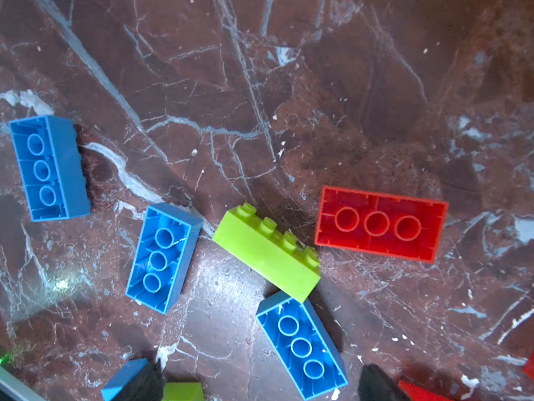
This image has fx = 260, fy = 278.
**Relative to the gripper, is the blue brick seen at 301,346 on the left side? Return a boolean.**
false

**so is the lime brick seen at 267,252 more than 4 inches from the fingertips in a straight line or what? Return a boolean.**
false

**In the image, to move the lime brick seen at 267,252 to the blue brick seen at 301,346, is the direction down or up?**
down

